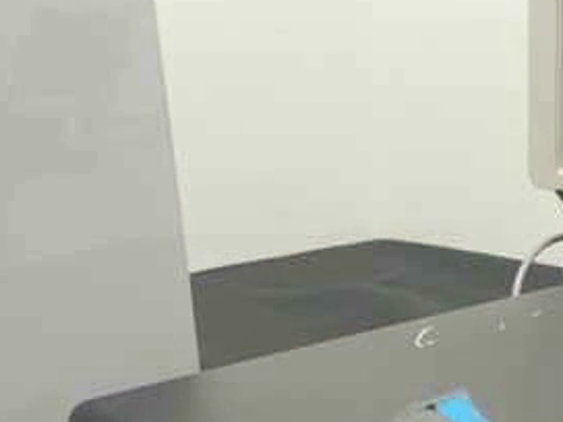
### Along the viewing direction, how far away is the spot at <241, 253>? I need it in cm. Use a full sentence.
The camera is separated from the spot at <241, 253> by 127.1 cm.

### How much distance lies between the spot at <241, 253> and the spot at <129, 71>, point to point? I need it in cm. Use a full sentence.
The 3D distance between the spot at <241, 253> and the spot at <129, 71> comes to 86.9 cm.

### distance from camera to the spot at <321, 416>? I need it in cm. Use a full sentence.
The range from the camera to the spot at <321, 416> is 32.7 cm.

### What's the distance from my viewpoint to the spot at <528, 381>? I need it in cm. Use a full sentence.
From the viewpoint of this photo, the spot at <528, 381> is 34.3 cm away.

